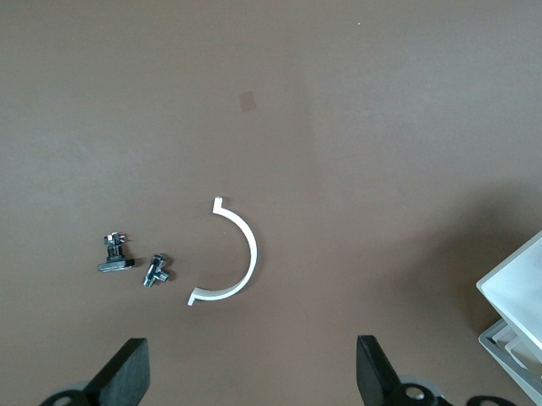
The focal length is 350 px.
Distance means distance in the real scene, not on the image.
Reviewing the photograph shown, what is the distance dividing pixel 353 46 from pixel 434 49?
0.126 meters

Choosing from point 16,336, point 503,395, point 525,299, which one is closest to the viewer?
point 525,299

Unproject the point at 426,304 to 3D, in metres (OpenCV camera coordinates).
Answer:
(0.267, 0.174, 0.595)

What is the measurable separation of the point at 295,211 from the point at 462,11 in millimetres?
404

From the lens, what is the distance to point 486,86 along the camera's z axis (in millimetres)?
551

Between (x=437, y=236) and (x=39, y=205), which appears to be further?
(x=39, y=205)

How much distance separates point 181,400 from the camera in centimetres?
64.5

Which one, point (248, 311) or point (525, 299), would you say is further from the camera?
point (248, 311)

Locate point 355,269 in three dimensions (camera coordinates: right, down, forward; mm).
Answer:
(144, 114, 597)

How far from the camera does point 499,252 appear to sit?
1.891 ft

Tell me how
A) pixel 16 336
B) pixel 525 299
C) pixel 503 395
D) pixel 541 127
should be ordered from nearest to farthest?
pixel 525 299 → pixel 541 127 → pixel 503 395 → pixel 16 336

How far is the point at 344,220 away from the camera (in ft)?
1.933

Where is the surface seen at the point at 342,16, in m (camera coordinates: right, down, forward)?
(0.111, -0.292, 0.555)

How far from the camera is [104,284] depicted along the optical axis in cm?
63.0

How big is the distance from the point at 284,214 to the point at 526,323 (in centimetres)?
35.6

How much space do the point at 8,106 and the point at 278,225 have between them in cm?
50.1

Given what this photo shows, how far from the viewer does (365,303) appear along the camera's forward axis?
0.602 m

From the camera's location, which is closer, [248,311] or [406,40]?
[406,40]

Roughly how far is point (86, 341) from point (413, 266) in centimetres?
60.1

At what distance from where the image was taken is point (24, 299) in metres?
0.644

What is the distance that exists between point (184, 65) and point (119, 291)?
0.406 m

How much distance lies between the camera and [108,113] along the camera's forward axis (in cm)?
59.6

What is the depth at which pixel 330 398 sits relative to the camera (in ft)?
2.048
